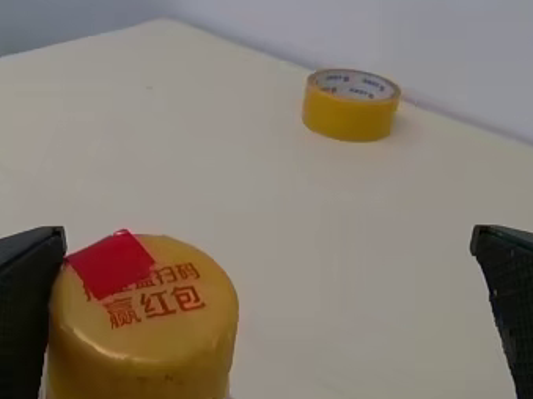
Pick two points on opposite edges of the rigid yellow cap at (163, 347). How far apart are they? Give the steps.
Actual size ≈ 2.6 cm
Edge pixels: (50, 340), (232, 352)
Size in the image = sqrt((232 - 50)^2 + (352 - 340)^2) = 182 px
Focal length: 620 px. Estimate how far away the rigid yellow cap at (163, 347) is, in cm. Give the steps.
Distance from the camera = focal length * actual size / size in the image = 620 * 2.6 / 182 = 8.9 cm
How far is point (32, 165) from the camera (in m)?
0.513
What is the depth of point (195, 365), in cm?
8.6
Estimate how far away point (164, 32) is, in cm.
84.2
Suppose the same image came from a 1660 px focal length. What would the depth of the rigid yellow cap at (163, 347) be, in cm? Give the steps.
Distance from the camera = focal length * actual size / size in the image = 1660 * 2.6 / 182 = 23.7 cm
